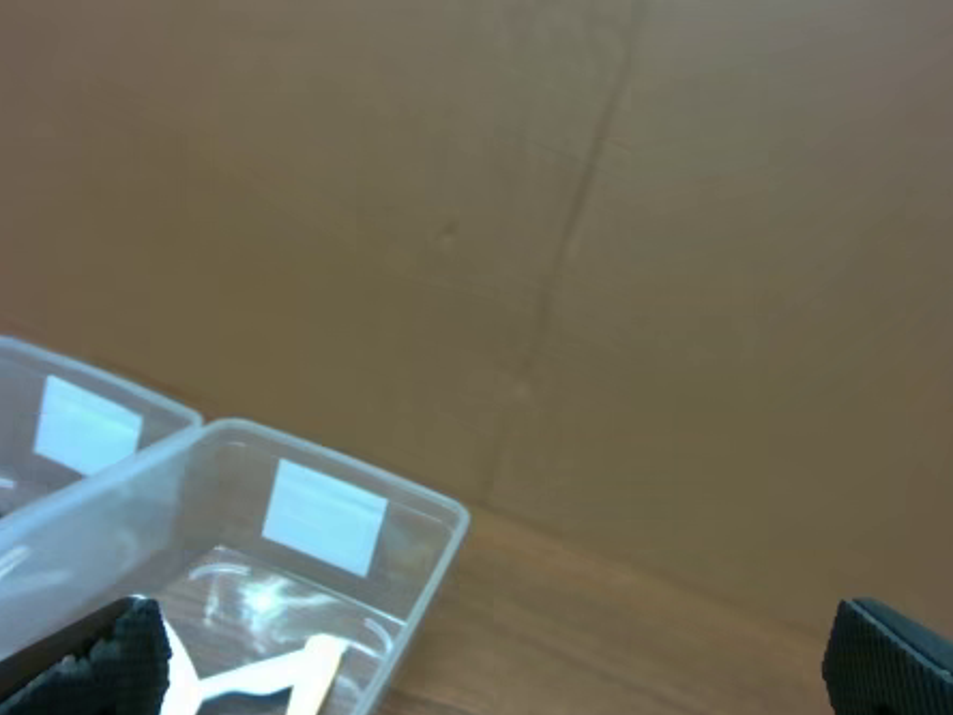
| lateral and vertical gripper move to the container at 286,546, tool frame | 14.5 centimetres to the left, 23.9 centimetres down |
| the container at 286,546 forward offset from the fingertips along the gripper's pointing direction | 32.8 centimetres |
